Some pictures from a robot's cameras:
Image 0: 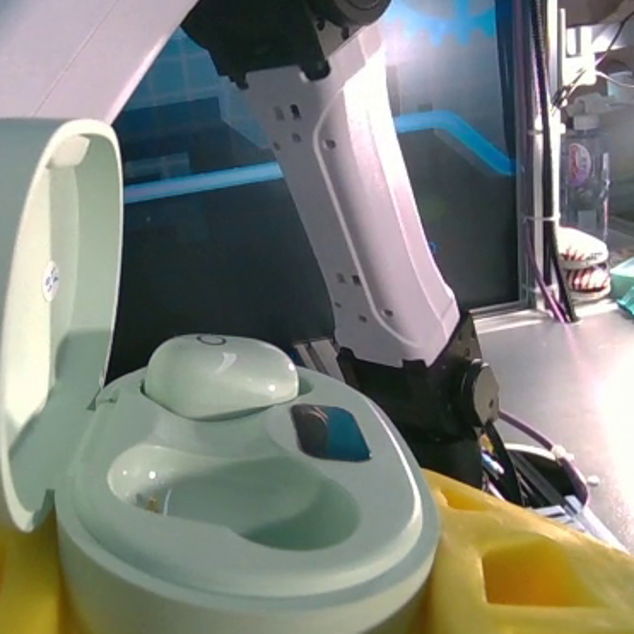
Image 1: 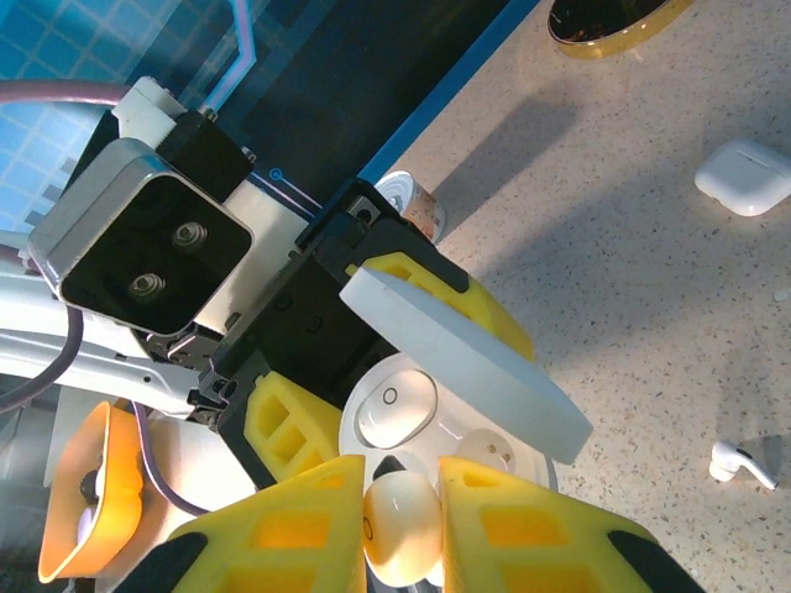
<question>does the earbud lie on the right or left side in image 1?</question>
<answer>right</answer>
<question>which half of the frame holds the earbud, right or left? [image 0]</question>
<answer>left</answer>
